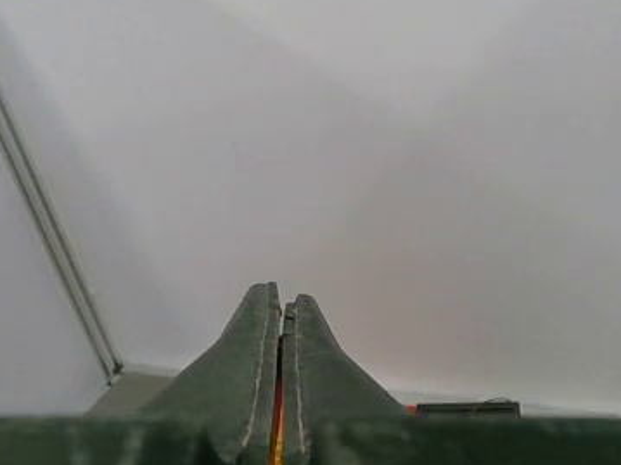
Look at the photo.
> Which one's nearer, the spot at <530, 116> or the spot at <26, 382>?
The spot at <530, 116>
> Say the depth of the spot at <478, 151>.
Approximately 29.5 inches
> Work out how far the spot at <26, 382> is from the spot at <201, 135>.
Approximately 20.0 inches
